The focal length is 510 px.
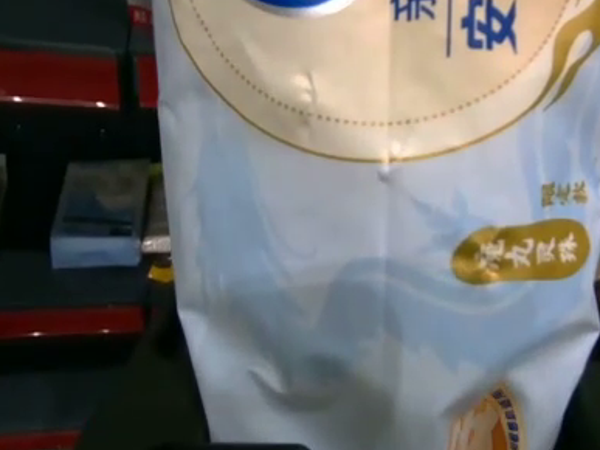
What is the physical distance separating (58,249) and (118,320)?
130 millimetres

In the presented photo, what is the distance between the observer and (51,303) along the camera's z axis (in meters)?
0.715

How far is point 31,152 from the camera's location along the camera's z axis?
0.818m

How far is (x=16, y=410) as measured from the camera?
3.223 ft

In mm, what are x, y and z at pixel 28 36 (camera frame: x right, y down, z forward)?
(-208, -145, 399)

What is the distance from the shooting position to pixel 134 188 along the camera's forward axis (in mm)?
799

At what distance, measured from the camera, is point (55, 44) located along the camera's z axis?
1.306ft

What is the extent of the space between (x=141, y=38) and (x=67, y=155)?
480 mm

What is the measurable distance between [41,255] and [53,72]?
0.421m

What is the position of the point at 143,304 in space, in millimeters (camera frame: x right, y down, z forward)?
(-222, 114, 733)

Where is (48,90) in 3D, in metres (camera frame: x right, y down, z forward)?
(-0.197, -0.105, 0.408)

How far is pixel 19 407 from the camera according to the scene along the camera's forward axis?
986 mm

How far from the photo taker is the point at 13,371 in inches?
39.96

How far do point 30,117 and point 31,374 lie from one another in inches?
20.44

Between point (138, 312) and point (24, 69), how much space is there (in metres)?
0.417

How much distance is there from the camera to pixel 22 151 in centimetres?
81.4

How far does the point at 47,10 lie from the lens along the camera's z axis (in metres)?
0.425

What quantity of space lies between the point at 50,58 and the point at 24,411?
82.7 cm
